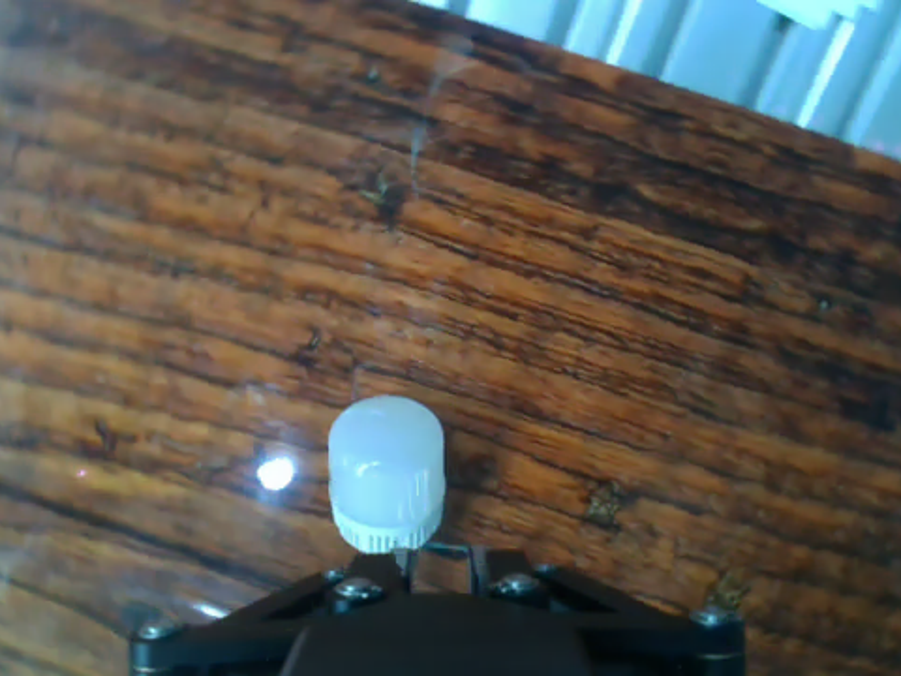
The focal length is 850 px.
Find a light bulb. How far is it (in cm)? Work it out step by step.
Location: (387, 434)
Edge pixels: (329, 475), (443, 475)
Size in the image = 443 − 329 = 114 px
Real size ≈ 4.7 cm
Distance from the camera = focal length × real size ÷ size in the image = 850 × 4.7 ÷ 114 = 35.0 cm
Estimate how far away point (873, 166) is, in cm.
34.4
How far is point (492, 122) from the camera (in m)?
0.342
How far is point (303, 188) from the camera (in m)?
0.354
